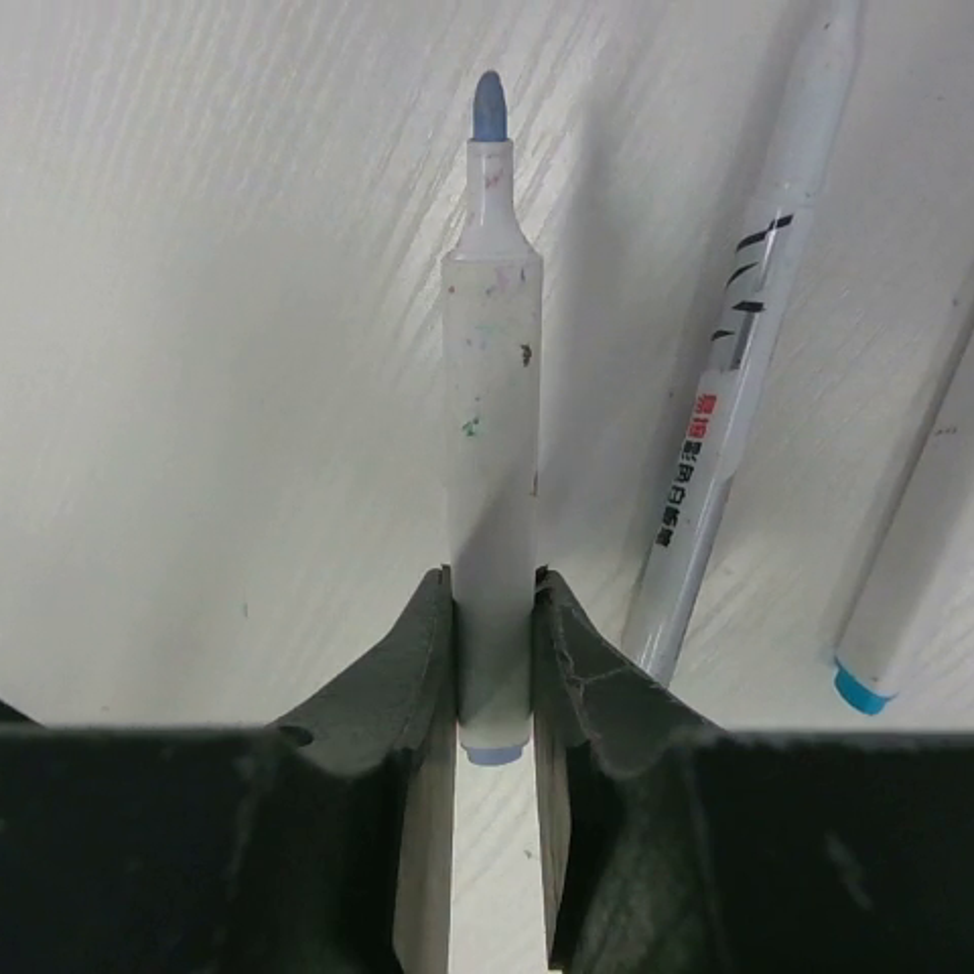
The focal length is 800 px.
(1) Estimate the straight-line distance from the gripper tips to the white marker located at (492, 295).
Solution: About 63 millimetres.
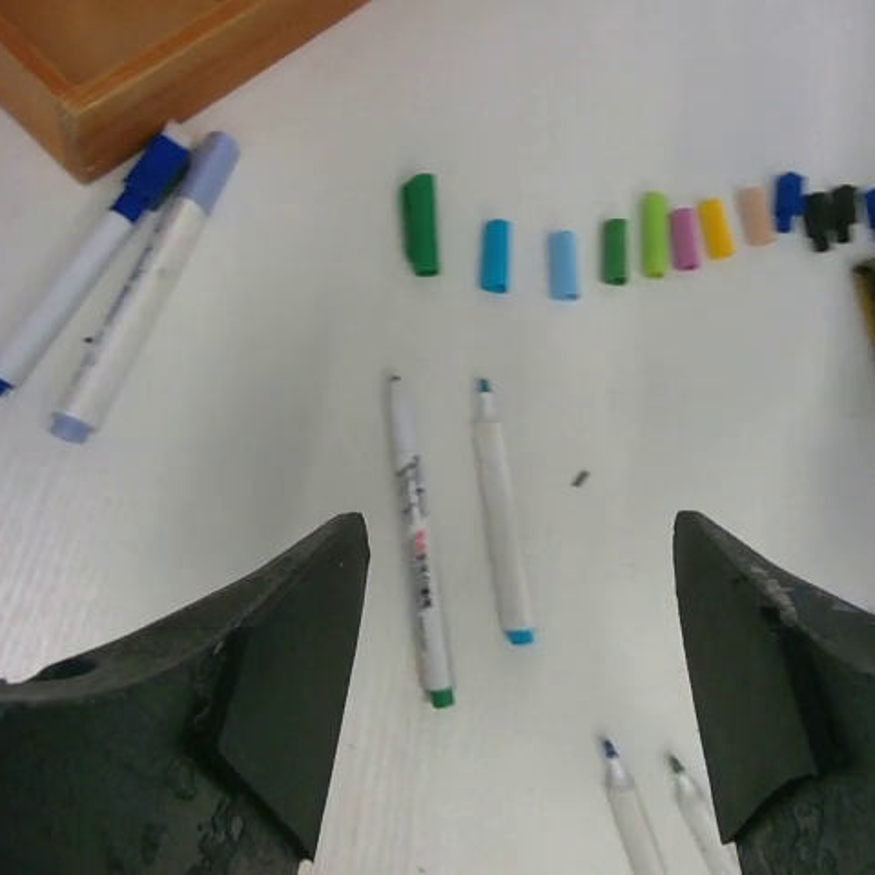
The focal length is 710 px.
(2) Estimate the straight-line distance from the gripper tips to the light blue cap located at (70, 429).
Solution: About 164 millimetres.
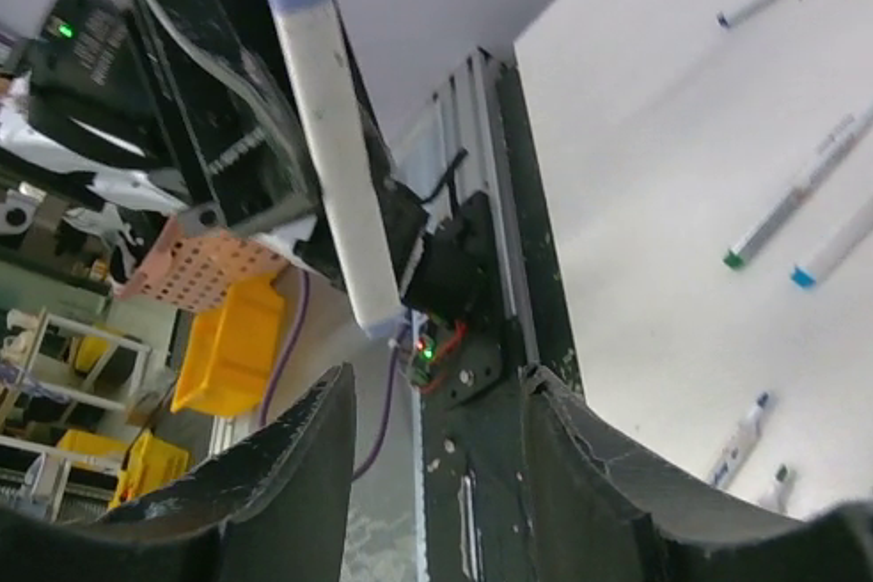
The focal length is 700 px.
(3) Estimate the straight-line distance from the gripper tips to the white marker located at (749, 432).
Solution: About 252 millimetres.
